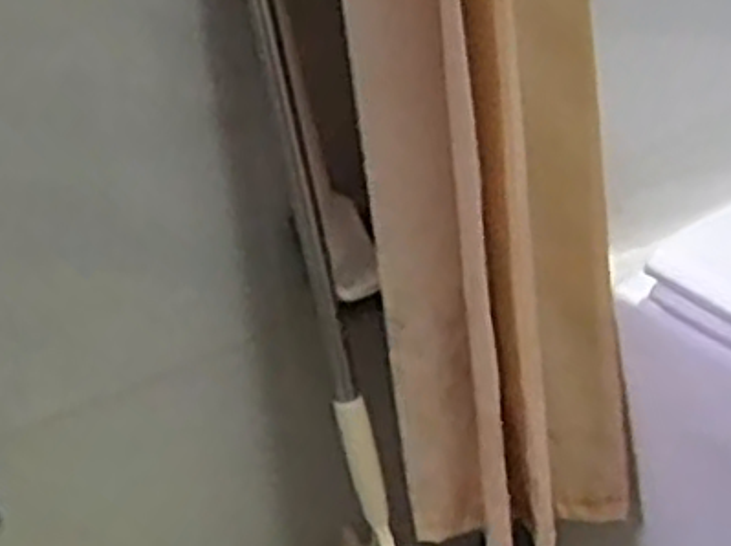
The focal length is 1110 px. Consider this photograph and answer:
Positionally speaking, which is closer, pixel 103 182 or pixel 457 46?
pixel 457 46

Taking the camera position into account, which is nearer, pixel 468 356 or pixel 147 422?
pixel 468 356

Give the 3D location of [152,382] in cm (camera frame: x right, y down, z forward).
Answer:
(-16.7, 8.6, 90.3)

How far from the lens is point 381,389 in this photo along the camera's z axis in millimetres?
855

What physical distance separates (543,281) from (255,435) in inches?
11.94

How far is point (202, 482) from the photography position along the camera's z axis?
94.7 centimetres

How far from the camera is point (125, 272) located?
87.6 cm

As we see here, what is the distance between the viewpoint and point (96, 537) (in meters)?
0.917

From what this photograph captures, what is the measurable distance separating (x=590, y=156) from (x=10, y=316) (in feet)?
1.430

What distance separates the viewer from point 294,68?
2.675 feet

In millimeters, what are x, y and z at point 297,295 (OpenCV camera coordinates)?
(-55, 19, 935)

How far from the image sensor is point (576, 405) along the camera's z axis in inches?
33.33

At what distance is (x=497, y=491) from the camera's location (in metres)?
0.846

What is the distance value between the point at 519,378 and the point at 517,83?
8.83 inches

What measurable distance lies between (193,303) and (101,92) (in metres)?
0.181

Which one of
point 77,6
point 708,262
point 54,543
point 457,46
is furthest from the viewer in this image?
point 708,262

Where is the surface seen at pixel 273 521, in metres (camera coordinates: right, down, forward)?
(-0.079, 0.217, 0.983)

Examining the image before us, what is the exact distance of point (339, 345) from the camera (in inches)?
33.87

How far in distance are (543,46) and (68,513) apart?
1.696 ft

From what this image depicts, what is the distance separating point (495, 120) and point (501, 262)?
10.4cm

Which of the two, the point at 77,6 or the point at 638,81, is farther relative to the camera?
the point at 638,81

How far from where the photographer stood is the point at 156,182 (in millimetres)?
870

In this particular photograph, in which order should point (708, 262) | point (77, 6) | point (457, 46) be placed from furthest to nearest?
point (708, 262) → point (77, 6) → point (457, 46)
